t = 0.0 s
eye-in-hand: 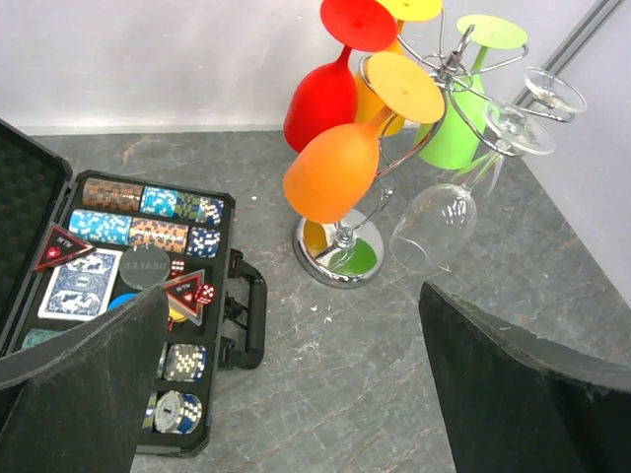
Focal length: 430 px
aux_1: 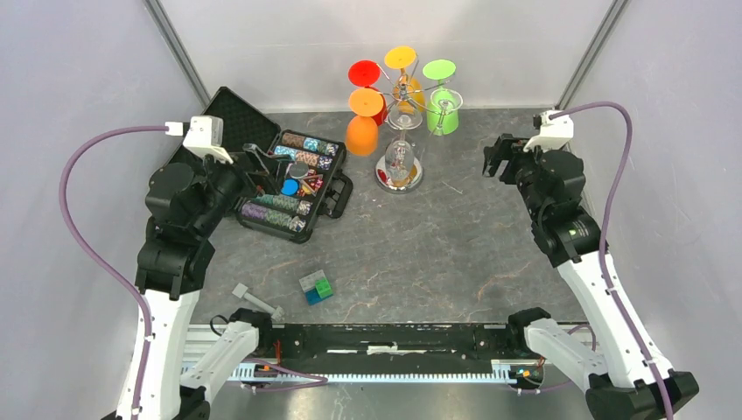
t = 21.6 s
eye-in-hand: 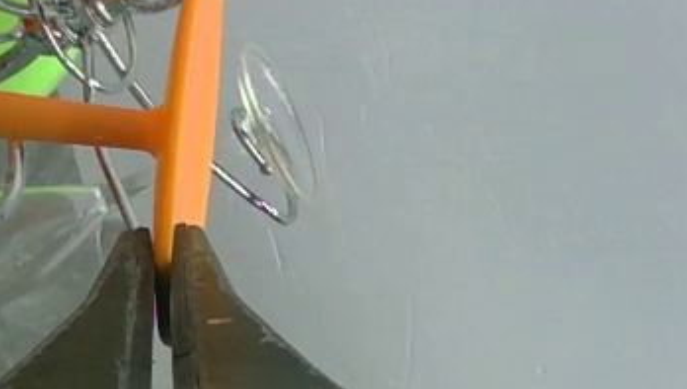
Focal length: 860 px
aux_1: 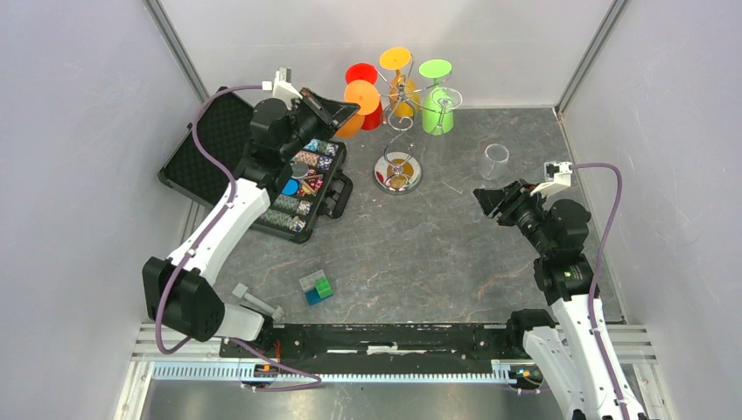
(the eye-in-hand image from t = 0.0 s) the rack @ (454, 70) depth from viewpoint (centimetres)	41.1
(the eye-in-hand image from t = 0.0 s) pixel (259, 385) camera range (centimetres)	51.7
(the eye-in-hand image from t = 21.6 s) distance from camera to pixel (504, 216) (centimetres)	79.7
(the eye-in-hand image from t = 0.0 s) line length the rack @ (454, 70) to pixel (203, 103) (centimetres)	44.6
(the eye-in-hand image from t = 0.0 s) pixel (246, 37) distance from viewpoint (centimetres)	64.2
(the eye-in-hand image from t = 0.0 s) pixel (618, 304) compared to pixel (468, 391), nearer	pixel (468, 391)
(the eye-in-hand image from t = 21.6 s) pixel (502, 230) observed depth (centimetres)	79.8
